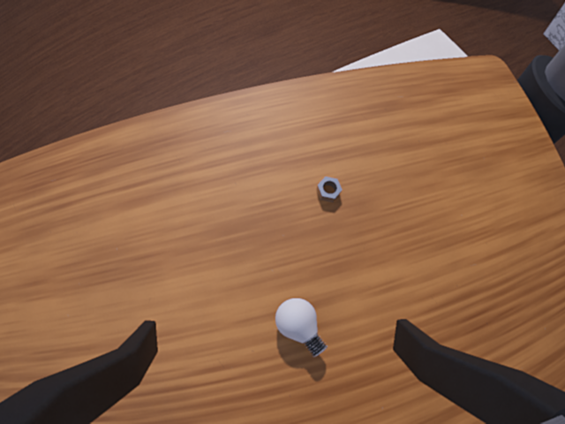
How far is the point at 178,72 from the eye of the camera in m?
1.293

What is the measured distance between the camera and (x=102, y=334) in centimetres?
22.8

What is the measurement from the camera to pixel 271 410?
0.218 meters

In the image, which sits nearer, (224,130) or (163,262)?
(163,262)

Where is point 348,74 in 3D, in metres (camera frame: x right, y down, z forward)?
(0.062, -0.126, 0.313)

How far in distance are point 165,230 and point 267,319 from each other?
98 millimetres

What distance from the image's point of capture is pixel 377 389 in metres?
0.224

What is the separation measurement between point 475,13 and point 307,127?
1.878 m

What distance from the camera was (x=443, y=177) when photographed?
281 millimetres

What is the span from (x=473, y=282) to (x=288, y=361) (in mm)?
154

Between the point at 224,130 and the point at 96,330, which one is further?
the point at 224,130

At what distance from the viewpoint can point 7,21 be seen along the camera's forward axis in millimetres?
1453

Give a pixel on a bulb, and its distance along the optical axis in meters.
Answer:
(300, 324), 0.214 meters

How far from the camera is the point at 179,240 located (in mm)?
255

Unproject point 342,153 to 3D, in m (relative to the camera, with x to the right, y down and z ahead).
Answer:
(0.049, -0.047, 0.284)

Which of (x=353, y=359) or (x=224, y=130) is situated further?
(x=224, y=130)

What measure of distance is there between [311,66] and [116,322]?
4.221 ft

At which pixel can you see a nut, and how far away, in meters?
(332, 184), 0.270 meters

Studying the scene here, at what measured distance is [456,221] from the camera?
0.881 ft
